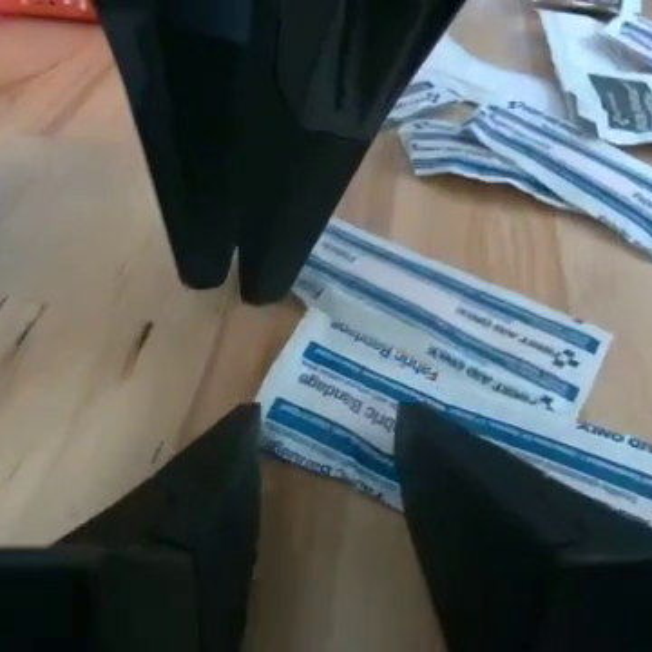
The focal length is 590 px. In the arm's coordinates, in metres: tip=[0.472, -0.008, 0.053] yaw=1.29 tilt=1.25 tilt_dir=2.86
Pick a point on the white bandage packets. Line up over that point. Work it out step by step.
White bandage packets: at (448, 370)
Spot straight below the gripper: (332, 447)
Offset right in the image: about 0.026 m
Offset up in the image: about 0.019 m
Image right, in the arm's axes = (cos(yaw), sin(yaw)) = (cos(1.29), sin(1.29)) = (0.277, 0.961)
Image up, in the arm's axes = (-sin(yaw), cos(yaw)) = (-0.961, 0.277)
Move = offset right * image right + offset up * image up = 0.026 * (0.277, 0.961) + 0.019 * (-0.961, 0.277) = (-0.011, 0.030) m
New position = tip + move = (0.472, -0.008) + (-0.011, 0.030) = (0.461, 0.022) m
Distance to move = sqrt((-0.011)^2 + 0.030^2) = 0.032 m
Lined up before the move (within 0.02 m)? 0.032 >= 0.02, so no
